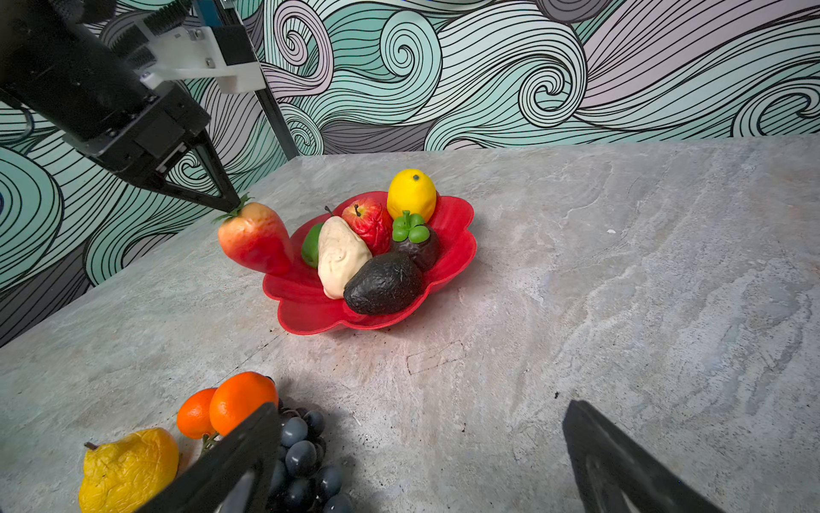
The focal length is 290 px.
Operator: Is your hand currently to the right of the fruit bowl near <306, 311>? Yes or no?
Robot: Yes.
Operator: To line up with the strawberry near <255, 240>, does the gripper go right or left?
Robot: left
